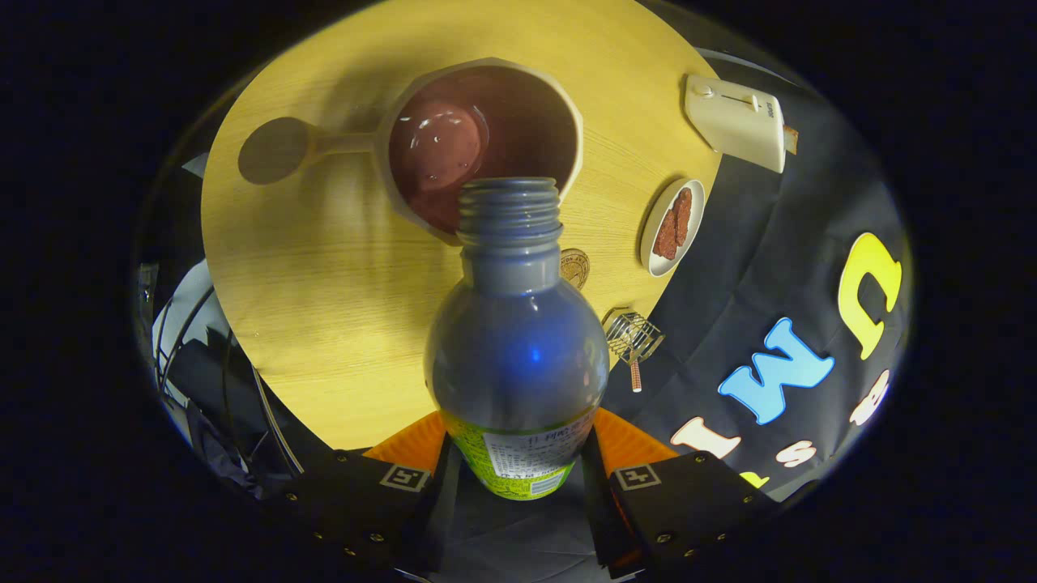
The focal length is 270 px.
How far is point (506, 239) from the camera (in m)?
0.068
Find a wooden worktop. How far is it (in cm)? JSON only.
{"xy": [309, 308], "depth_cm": 18.7}
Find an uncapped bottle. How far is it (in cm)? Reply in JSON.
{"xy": [516, 348], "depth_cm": 7.0}
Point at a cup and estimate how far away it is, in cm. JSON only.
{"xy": [486, 138], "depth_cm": 16.0}
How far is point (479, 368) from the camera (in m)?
0.070
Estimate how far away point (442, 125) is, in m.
0.143
